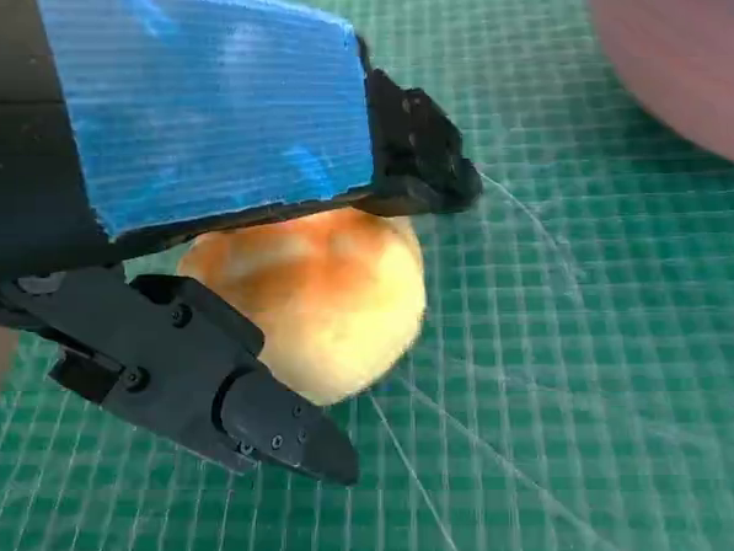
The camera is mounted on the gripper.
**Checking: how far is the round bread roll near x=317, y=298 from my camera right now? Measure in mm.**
about 117 millimetres

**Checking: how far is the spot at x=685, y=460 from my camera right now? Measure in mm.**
about 139 millimetres

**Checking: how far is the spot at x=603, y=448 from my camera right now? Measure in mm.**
about 144 millimetres

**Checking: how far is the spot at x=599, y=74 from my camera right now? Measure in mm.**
about 214 millimetres

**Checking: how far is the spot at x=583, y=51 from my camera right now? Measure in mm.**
about 222 millimetres

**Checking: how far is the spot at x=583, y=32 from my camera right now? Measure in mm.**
about 228 millimetres

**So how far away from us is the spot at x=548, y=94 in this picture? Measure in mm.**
about 211 millimetres

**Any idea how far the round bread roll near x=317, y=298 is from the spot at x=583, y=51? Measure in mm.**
about 190 millimetres

